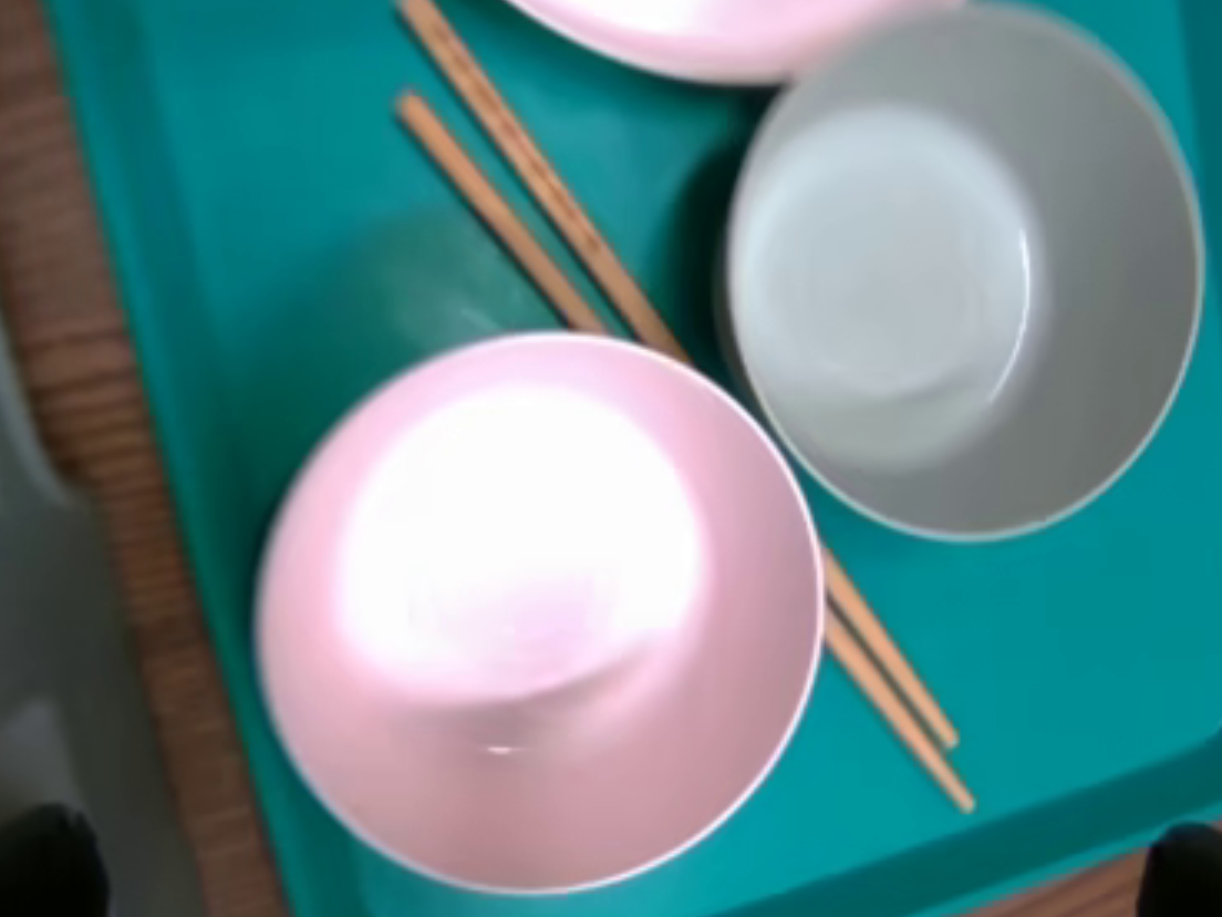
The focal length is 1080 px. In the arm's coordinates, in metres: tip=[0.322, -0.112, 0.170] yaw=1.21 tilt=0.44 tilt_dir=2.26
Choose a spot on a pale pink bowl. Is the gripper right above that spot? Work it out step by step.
Pale pink bowl: at (539, 616)
Where the gripper would land: (456, 570)
Offset right in the image ≈ 0.021 m
Offset up in the image ≈ -0.012 m
Image right, in the arm's axes = (cos(yaw), sin(yaw)) = (cos(1.21), sin(1.21)) = (0.353, 0.936)
Image up, in the arm's axes = (-sin(yaw), cos(yaw)) = (-0.936, 0.353)
Move = offset right × image right + offset up × image up = 0.021 × (0.353, 0.936) + (-0.012) × (-0.936, 0.353) = (0.019, 0.015) m
New position = tip + move = (0.322, -0.112) + (0.019, 0.015) = (0.341, -0.097) m
Length of the move = √(0.019² + 0.015²) = 0.024 m
Lined up (within 0.02 m)? 0.024 ≥ 0.02, so no
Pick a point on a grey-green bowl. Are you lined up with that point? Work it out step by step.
Grey-green bowl: at (971, 264)
Where the gripper would land: (456, 570)
Offset right in the image ≈ 0.134 m
Offset up in the image ≈ 0.078 m
Image right, in the arm's axes = (cos(yaw), sin(yaw)) = (cos(1.21), sin(1.21)) = (0.353, 0.936)
Image up, in the arm's axes = (-sin(yaw), cos(yaw)) = (-0.936, 0.353)
Move = offset right × image right + offset up × image up = 0.134 × (0.353, 0.936) + 0.078 × (-0.936, 0.353) = (-0.026, 0.153) m
New position = tip + move = (0.322, -0.112) + (-0.026, 0.153) = (0.296, 0.041) m
Length of the move = √((-0.026)² + 0.153²) = 0.155 m
Lined up (within 0.02 m)? 0.155 ≥ 0.02, so no
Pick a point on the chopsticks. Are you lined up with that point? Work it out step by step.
Chopsticks: at (582, 230)
Where the gripper would land: (456, 570)
Offset right in the image ≈ 0.031 m
Offset up in the image ≈ 0.083 m
Image right, in the arm's axes = (cos(yaw), sin(yaw)) = (cos(1.21), sin(1.21)) = (0.353, 0.936)
Image up, in the arm's axes = (-sin(yaw), cos(yaw)) = (-0.936, 0.353)
Move = offset right × image right + offset up × image up = 0.031 × (0.353, 0.936) + 0.083 × (-0.936, 0.353) = (-0.067, 0.058) m
New position = tip + move = (0.322, -0.112) + (-0.067, 0.058) = (0.255, -0.054) m
Length of the move = √((-0.067)² + 0.058²) = 0.089 m
Lined up (within 0.02 m)? 0.089 ≥ 0.02, so no
